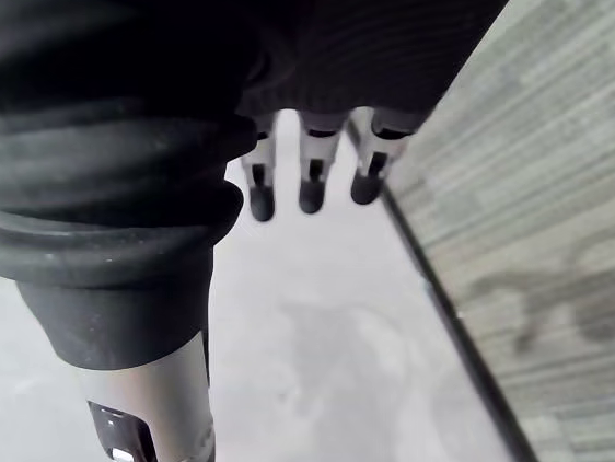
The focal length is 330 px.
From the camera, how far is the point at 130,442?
0.066 meters

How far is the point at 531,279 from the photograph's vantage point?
523 millimetres

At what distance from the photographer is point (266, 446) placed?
10.04 inches

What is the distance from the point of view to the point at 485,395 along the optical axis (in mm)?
532

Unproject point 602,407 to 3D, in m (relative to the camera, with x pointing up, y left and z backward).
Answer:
(-0.245, -0.408, -0.462)

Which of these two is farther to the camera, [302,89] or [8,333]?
[8,333]

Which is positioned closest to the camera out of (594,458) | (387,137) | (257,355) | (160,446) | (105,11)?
(105,11)

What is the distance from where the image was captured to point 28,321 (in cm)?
19.1

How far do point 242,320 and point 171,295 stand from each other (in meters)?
0.250

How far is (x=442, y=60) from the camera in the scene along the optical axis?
0.082 metres

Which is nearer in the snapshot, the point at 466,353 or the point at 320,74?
the point at 320,74

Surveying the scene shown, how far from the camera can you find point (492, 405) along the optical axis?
1.742 ft

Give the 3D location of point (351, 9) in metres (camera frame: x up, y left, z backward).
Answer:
(0.041, -0.008, -0.064)

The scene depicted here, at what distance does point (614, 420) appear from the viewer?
1.485 feet

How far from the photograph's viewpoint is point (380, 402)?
367mm

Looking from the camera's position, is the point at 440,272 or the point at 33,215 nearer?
the point at 33,215

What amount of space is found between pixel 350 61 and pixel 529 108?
22.80 inches

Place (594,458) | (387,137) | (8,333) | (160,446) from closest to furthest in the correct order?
(160,446) < (387,137) < (8,333) < (594,458)

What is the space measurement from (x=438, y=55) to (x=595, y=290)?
55.4cm

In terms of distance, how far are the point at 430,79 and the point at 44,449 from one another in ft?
0.830

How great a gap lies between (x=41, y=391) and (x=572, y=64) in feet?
2.315

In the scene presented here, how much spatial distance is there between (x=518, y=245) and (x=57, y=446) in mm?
604

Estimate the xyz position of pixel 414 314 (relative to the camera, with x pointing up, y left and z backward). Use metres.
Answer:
(-0.128, -0.161, -0.508)
